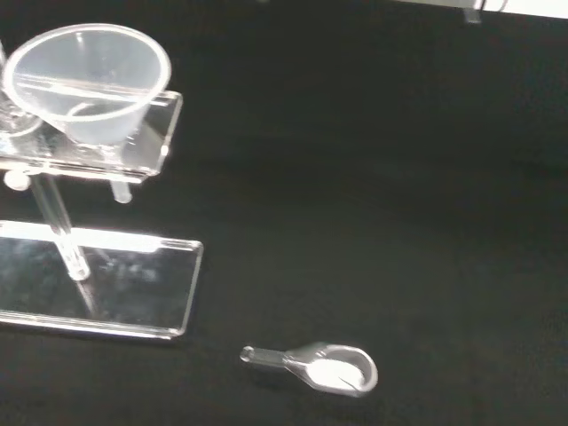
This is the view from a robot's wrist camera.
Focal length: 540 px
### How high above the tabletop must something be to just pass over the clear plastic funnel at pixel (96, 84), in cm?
It reaches 22.4 centimetres.

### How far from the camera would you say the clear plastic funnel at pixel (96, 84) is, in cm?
Close to 33.3 centimetres.

